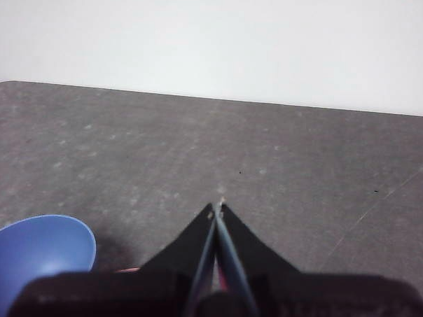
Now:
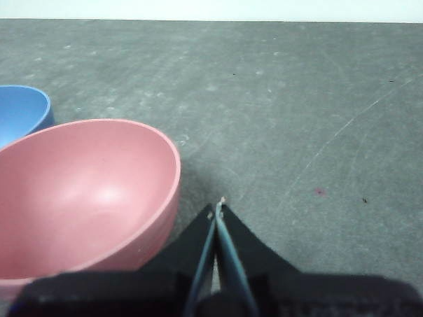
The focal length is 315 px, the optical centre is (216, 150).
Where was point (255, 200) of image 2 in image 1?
out of view
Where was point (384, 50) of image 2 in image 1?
[371, 149]
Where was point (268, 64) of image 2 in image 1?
[270, 162]
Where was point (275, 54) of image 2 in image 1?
[276, 148]
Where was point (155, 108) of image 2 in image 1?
[174, 213]
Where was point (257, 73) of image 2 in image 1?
[260, 172]
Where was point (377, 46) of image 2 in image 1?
[365, 144]
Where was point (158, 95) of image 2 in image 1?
[175, 196]
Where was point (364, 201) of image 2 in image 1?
out of view
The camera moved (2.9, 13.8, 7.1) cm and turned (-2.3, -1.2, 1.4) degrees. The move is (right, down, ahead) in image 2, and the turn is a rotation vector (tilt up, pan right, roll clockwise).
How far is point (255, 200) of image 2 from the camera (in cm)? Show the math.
In image 1: out of view, so can't triangulate
Depth by eye: about 28.6 cm
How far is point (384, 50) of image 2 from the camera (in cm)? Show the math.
In image 1: (371, 149)
Lens distortion: small
Corrected for the turn = (371, 149) rotated by (2.3, 1.2, -1.4) degrees = (379, 132)
Shift in y = 132 - 50 = 82 px
Pixels from centre = 132 - 150 = -18 px
Depth = (focal length * move down - pixels from centre * move ahead) / shift = (315 * 13.8 - (-18) * 7.1) / 82 = (4347 - (-127.8)) / 82 = 4474.8 / 82 = 54.6 cm
